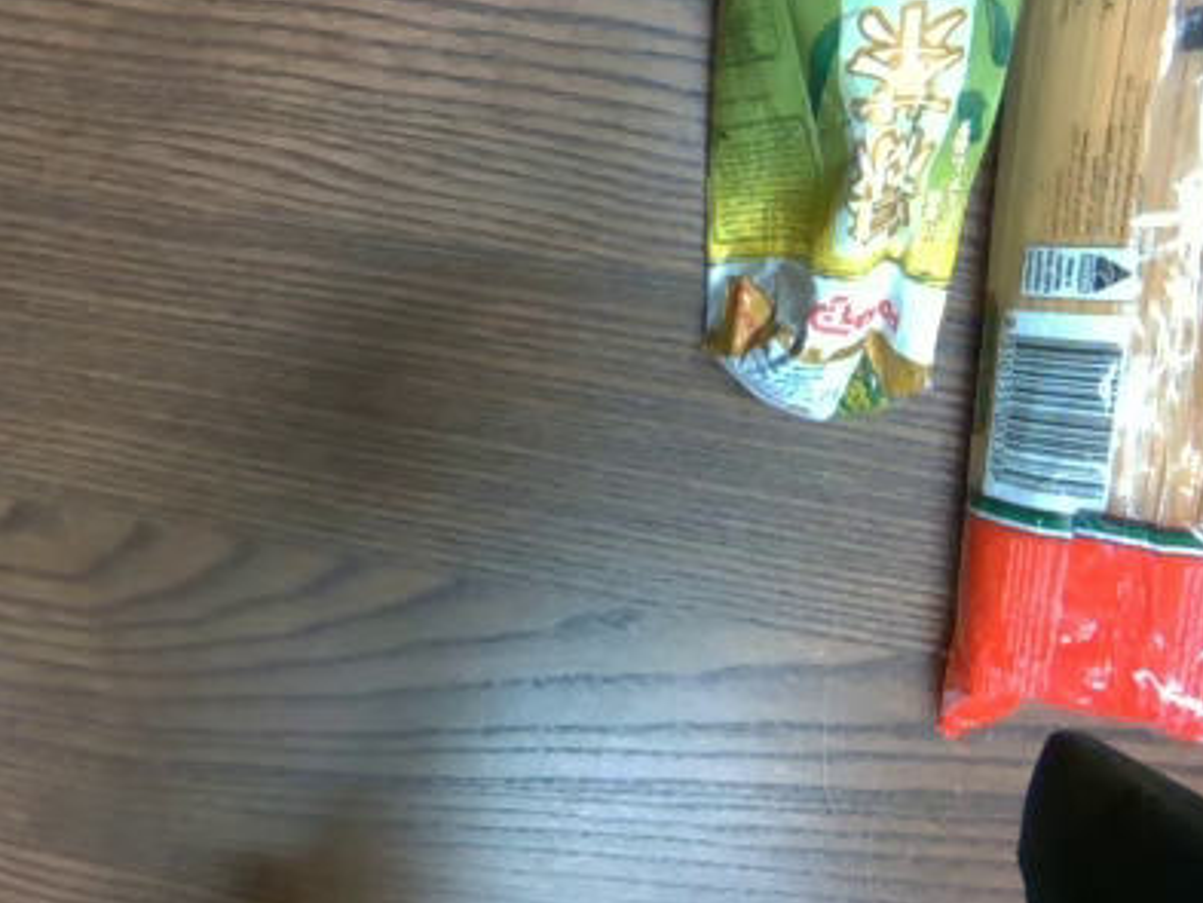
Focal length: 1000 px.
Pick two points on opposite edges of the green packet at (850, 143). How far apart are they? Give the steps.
True size ≈ 6.1 cm
Endpoints: (712, 131), (980, 156)
Size in the image = √((980 − 712)² + (156 − 131)²) = 269 px
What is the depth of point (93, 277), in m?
0.277
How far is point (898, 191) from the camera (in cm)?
19.7
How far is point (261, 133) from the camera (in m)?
0.260
